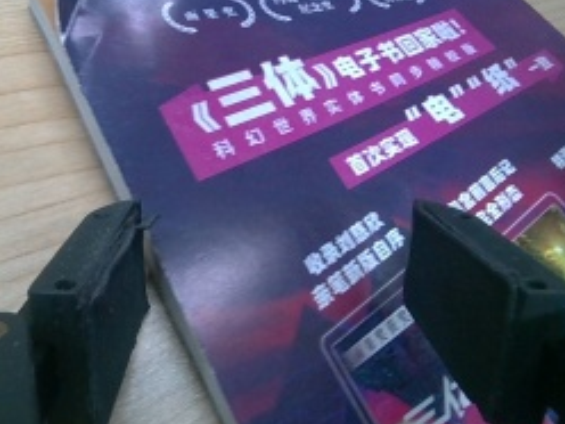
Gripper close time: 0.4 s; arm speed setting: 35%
Does pixel [101, 149] fall at a range of less than 14cm from the camera? Yes or no? Answer: Yes.
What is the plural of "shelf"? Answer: The plural of "shelf" is "shelves".
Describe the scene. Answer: A glossy, dark purple publication with white Chinese text and bright magenta banners lies on a light wooden surface. Two black gripper fingers reach in from the lower left and right, in front of its cover.
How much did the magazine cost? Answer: I can't tell what it cost from the photo.
Depth to the magazine at [336, 165], please. Answer: 13.2cm.
Give me the depth of pixel [392, 290]. Answer: 11.7cm.
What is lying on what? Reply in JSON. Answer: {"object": "magazine", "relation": "on", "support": "wooden surface"}
How much distance lies between pixel [101, 149] and pixel [392, 290], point to point? Answer: 7.6cm.
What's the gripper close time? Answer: The gripper close time is 0.4 s.
